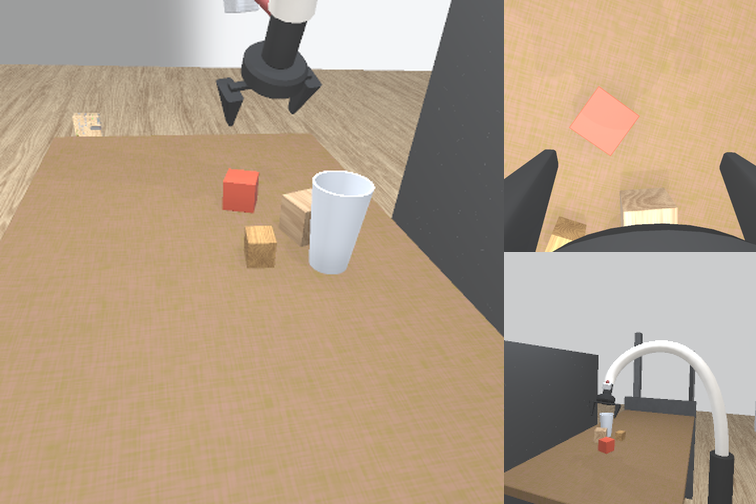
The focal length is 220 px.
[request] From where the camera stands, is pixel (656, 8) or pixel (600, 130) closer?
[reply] Pixel (600, 130)
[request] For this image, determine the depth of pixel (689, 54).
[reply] 267 mm
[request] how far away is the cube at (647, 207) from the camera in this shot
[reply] 229 mm
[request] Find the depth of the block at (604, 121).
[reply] 215 mm
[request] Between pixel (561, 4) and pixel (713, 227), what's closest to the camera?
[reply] Pixel (561, 4)
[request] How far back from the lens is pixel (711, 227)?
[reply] 294 mm
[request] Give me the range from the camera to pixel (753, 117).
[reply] 284 mm
